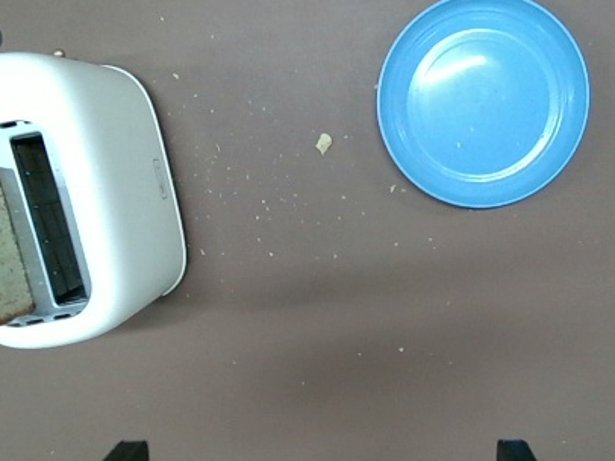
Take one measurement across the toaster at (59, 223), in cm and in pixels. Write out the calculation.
Real span ~ 21.7 cm
Opposite edges: (14, 51), (90, 337)
Apparent span = sqrt((90 - 14)**2 + (337 - 51)**2) = 296 px
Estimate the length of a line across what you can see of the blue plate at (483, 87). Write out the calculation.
Real span ~ 19.8 cm
Opposite edges: (377, 99), (588, 99)
Apparent span = 588 - 377 = 211 px
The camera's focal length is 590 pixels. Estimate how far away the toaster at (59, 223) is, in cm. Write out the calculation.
Distance = focal length * real span / apparent span = 590 * 21.7 / 296 = 43.3 cm
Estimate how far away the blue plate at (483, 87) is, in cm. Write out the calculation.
Distance = focal length * real span / apparent span = 590 * 19.8 / 211 = 55.4 cm
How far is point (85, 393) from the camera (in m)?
0.631
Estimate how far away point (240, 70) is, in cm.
57.1
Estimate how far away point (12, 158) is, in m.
0.431
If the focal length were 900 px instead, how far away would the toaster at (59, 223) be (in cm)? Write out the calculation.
Distance = focal length * real span / apparent span = 900 * 21.7 / 296 = 66.0 cm
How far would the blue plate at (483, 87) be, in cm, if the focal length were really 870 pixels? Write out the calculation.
Distance = focal length * real span / apparent span = 870 * 19.8 / 211 = 81.6 cm
